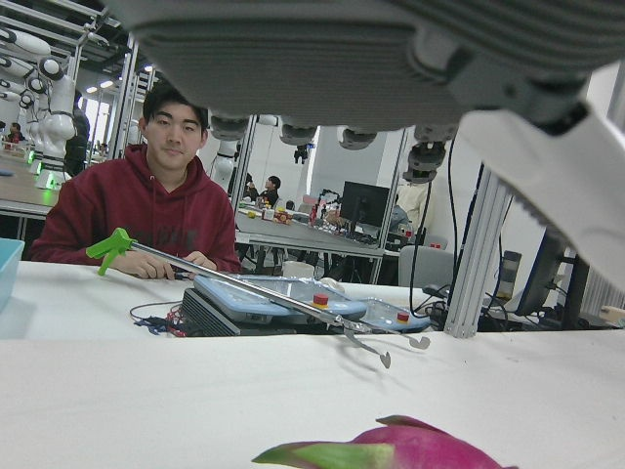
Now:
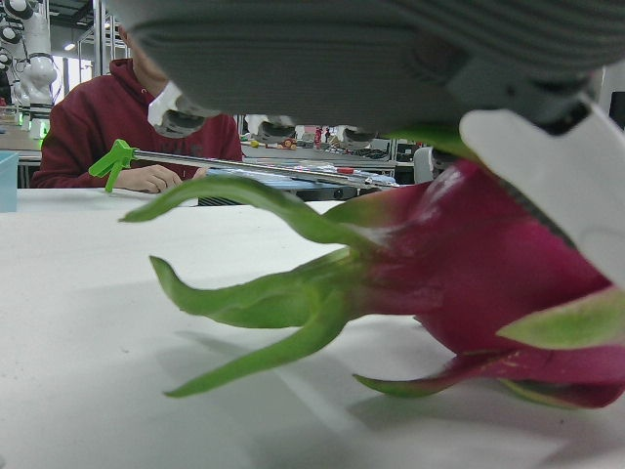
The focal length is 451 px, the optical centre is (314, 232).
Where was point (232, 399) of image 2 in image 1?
out of view
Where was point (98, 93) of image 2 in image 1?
[109, 176]
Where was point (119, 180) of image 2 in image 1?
[113, 262]
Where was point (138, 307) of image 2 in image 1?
out of view
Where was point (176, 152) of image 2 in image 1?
[172, 241]
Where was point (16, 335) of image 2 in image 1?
out of view
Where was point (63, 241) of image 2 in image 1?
[52, 390]
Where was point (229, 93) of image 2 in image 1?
on the gripper
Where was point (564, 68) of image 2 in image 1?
on the gripper
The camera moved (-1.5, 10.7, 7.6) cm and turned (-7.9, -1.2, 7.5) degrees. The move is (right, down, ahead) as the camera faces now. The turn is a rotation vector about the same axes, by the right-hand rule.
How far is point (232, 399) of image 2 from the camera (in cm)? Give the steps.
In image 1: out of view, so can't triangulate
Depth by eye ≈ 17.0 cm
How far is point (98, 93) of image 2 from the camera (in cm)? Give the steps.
In image 1: (109, 176)
Lens distortion: small
With the camera's turn undone = (109, 176) rotated by (7.9, 1.2, -7.5) degrees = (106, 140)
Parallax in y = 140 - 93 = 47 px
Pixels from centre = 140 - 232 = -92 px
Depth = (focal length × move down - pixels from centre × move ahead) / parallax = (451 × 10.7 - (-92) × 7.6) / 47 = (4825.7 - (-699.2)) / 47 = 5524.9 / 47 = 117.6 cm
